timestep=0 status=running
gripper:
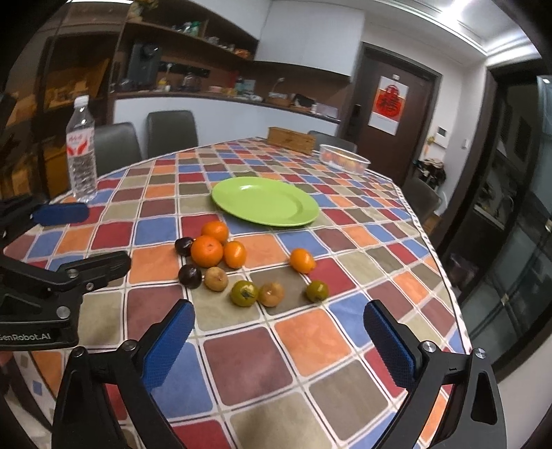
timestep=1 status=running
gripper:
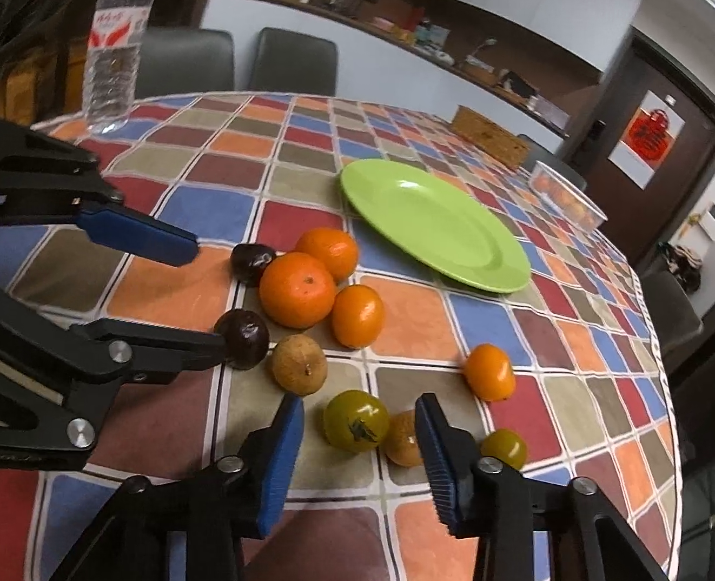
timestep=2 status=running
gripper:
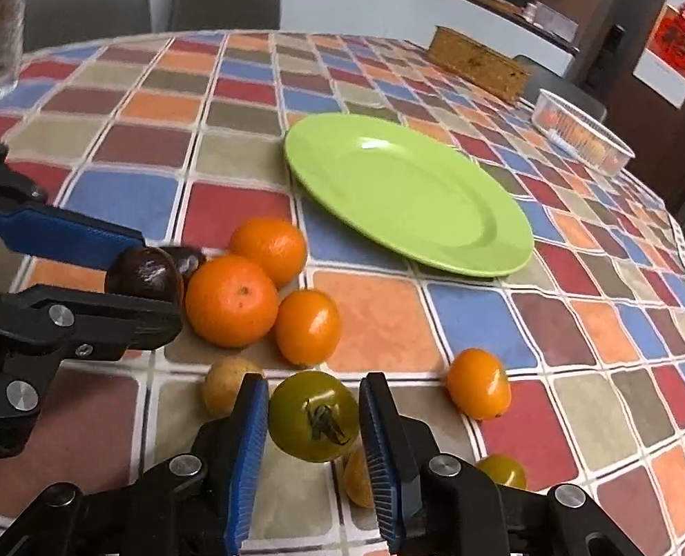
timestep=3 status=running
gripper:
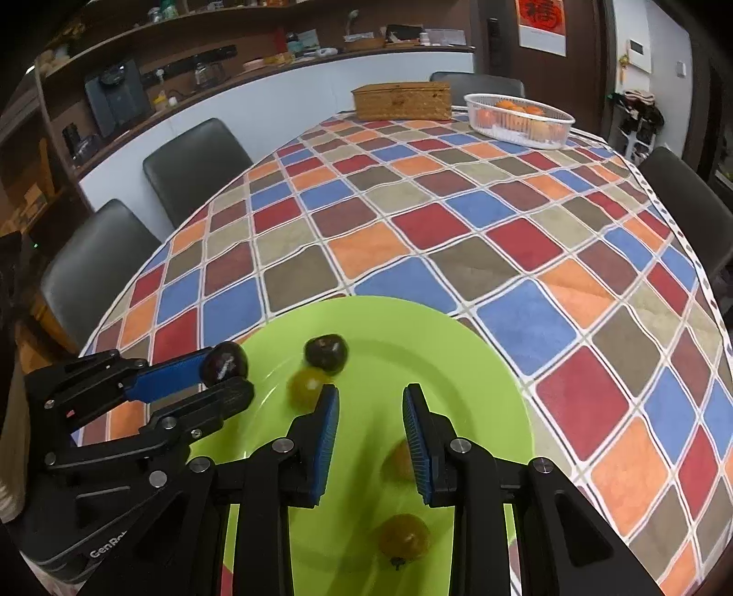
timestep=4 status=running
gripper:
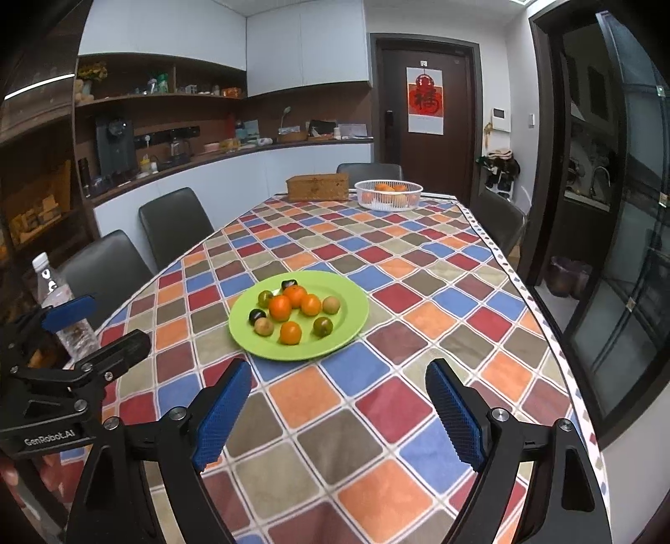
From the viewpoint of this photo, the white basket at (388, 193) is 80 cm away.
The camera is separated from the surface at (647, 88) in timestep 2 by 170 cm.
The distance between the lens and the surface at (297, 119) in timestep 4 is 193 cm.
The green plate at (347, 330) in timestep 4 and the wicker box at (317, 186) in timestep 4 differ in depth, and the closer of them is the green plate.
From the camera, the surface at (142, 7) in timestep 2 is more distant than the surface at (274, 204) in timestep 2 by 44 cm.
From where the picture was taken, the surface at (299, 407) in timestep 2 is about 12 cm away.
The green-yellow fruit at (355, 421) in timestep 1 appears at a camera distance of 13 cm.
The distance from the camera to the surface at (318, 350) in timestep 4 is 32 cm.
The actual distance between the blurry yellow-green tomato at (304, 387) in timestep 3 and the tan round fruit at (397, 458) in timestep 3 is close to 7 cm.
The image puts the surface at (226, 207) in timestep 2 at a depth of 26 cm.
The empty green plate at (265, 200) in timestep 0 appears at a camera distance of 44 cm.
